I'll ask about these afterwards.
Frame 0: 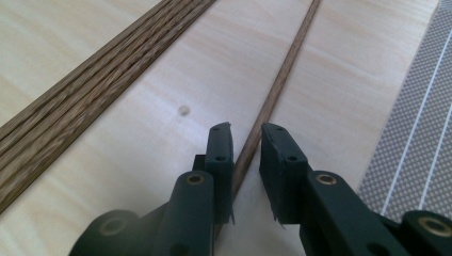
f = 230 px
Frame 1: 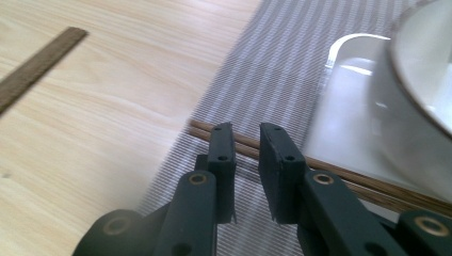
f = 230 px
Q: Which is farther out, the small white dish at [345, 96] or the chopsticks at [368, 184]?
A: The small white dish.
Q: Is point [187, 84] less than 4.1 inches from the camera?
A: No.
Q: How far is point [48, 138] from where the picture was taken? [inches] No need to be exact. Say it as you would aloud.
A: Six inches.
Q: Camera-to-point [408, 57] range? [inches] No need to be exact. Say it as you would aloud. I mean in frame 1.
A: Five inches.
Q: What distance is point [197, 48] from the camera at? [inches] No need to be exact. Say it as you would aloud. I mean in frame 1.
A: Eight inches.
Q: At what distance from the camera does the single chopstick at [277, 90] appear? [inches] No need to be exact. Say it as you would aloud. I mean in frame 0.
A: Five inches.
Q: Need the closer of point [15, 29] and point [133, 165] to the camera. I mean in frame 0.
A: Point [133, 165].
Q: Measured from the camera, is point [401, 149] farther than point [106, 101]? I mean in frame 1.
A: No.
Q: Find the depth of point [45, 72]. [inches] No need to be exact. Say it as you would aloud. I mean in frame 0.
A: Six inches.
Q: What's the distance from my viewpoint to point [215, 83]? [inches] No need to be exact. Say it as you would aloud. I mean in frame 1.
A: Seven inches.
